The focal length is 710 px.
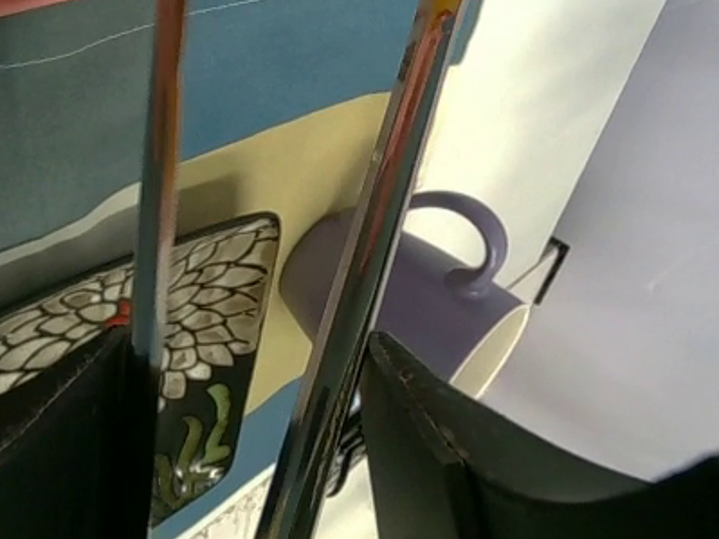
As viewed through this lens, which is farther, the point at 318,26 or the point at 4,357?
the point at 318,26

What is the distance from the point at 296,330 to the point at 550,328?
55.7cm

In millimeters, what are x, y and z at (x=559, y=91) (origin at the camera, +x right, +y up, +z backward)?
(140, 127, -516)

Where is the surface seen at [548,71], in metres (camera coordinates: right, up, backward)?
(0.123, 0.131, -0.478)

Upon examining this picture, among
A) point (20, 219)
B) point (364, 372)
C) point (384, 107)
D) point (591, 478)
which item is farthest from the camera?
point (384, 107)

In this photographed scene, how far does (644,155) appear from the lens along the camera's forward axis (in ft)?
2.37

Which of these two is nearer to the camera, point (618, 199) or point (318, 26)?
point (318, 26)

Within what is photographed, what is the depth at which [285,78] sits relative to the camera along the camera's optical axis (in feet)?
0.86

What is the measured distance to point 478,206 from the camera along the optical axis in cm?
30.6

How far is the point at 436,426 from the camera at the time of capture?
0.305ft

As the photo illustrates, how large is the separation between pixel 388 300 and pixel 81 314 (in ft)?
0.45

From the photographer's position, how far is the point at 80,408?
106 millimetres

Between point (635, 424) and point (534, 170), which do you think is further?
point (635, 424)

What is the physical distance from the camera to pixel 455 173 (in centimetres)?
45.5

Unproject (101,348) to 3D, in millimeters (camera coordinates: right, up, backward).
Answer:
(-47, -15, -125)

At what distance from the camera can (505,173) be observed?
0.53m

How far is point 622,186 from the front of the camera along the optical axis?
74.9 centimetres

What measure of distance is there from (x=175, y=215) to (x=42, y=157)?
2.85 inches

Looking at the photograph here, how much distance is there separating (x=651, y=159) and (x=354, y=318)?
65.8cm

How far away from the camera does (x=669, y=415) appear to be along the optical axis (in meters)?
0.84

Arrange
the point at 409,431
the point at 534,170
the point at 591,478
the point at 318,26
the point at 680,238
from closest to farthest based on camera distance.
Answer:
the point at 591,478 < the point at 409,431 < the point at 318,26 < the point at 534,170 < the point at 680,238

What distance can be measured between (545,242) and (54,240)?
0.60 meters

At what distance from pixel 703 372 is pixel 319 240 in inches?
23.44
